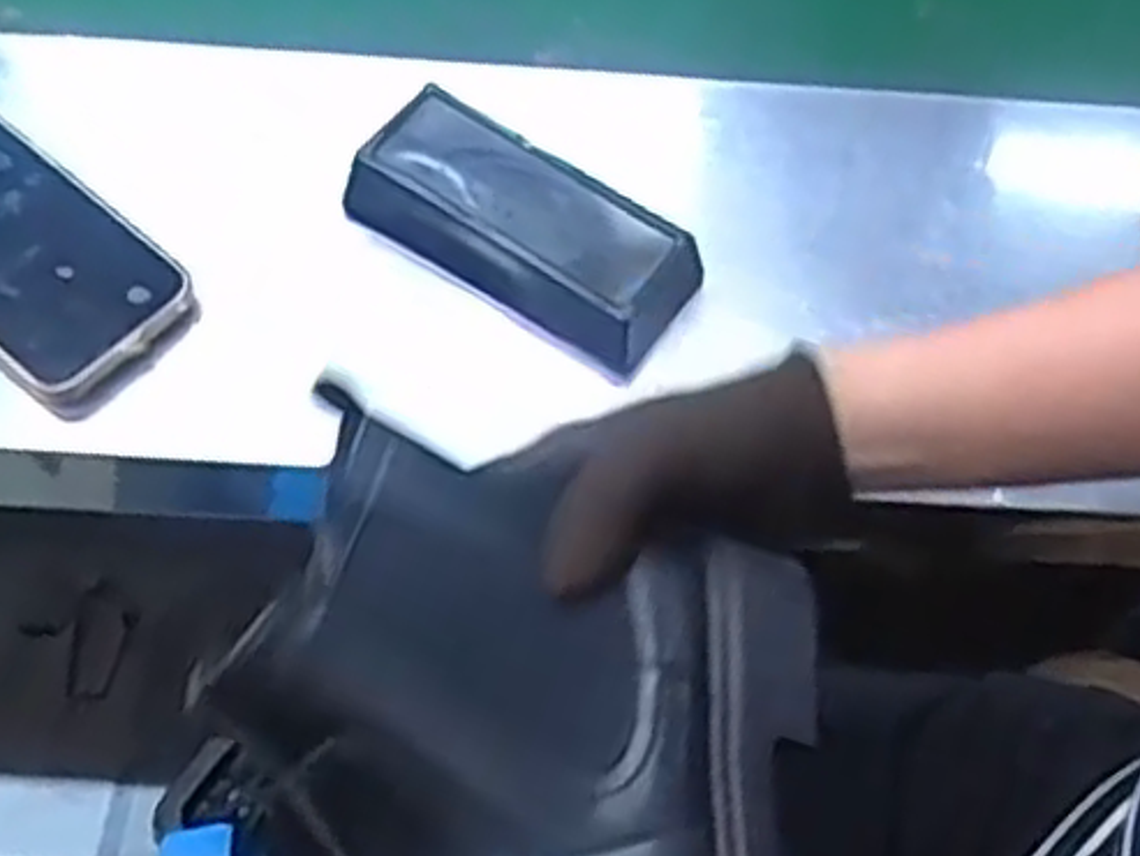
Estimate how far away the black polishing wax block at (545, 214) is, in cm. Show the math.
Opposite edges: (371, 138), (675, 320)
Physical size ≈ 15.7 cm
Size in pixels = sqrt((675 - 371)^2 + (320 - 138)^2) = 354 px
Focal length ≈ 1340 px
Depth = focal length * physical size / size in pixels = 1340 * 15.7 / 354 = 59.4 cm
